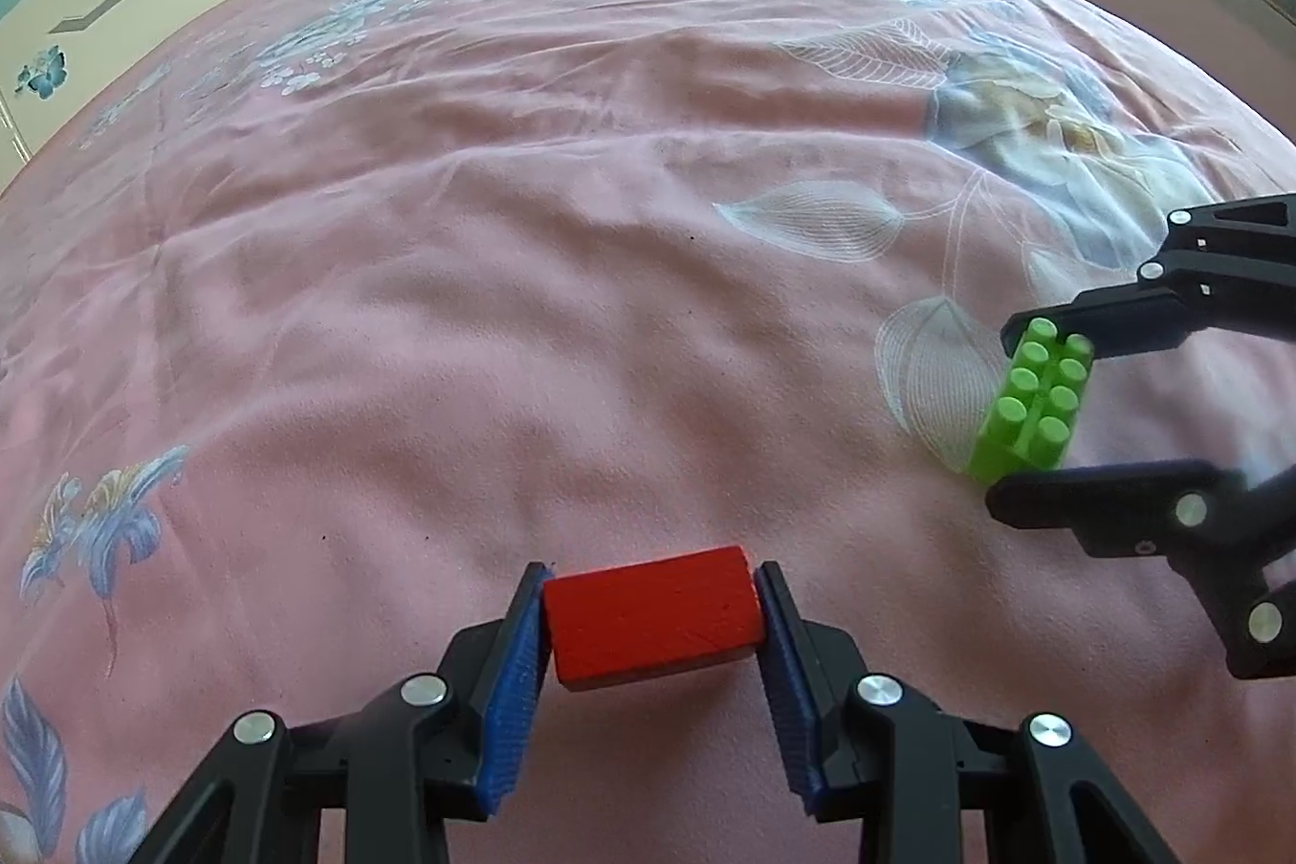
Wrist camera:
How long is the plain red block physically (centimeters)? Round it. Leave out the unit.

4

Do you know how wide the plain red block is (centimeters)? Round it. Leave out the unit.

2

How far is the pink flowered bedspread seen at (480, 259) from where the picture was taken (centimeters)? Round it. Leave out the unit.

19

